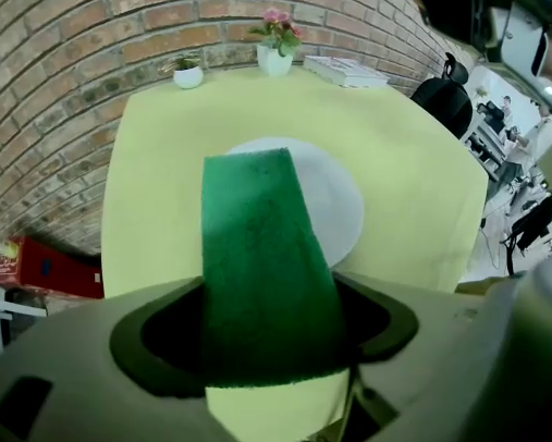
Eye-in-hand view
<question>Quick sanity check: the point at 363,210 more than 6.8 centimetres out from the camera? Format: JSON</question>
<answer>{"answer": true}</answer>
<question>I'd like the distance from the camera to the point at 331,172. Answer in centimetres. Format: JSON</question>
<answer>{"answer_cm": 17.3}</answer>
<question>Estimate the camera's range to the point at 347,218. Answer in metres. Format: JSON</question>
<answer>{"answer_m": 0.149}</answer>
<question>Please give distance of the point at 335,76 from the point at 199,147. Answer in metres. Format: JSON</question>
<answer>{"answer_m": 0.396}</answer>
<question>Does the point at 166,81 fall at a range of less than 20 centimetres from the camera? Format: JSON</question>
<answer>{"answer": false}</answer>
